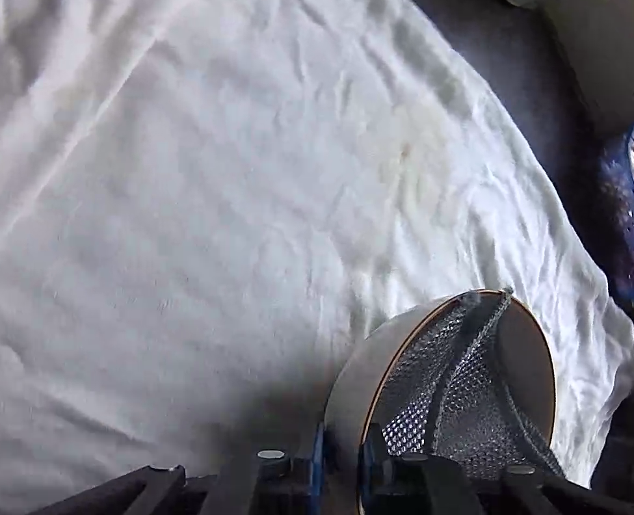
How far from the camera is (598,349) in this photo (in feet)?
1.155

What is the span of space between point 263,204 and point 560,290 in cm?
24.5

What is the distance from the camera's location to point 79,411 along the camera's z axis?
0.466ft

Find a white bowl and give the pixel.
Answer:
(370,363)

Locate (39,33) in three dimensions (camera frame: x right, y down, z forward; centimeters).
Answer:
(-9.4, -7.9, 13.3)

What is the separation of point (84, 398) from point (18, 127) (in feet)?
0.302

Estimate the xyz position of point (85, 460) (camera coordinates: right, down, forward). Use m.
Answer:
(-0.079, 0.066, 0.140)

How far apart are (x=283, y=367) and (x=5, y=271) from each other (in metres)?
0.111

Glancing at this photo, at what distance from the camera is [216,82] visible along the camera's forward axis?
183mm

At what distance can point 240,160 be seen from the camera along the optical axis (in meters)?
0.188

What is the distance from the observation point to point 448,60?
0.261 meters

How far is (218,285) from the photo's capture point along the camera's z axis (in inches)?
6.99

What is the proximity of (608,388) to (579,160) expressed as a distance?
7.84 inches

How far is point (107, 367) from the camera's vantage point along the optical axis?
150 millimetres

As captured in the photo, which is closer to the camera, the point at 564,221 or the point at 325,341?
the point at 325,341

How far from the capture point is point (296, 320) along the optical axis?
196 millimetres

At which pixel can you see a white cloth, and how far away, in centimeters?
(149,174), 16.5 centimeters

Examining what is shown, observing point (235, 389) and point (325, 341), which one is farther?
point (325, 341)

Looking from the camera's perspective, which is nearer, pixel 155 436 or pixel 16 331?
pixel 16 331
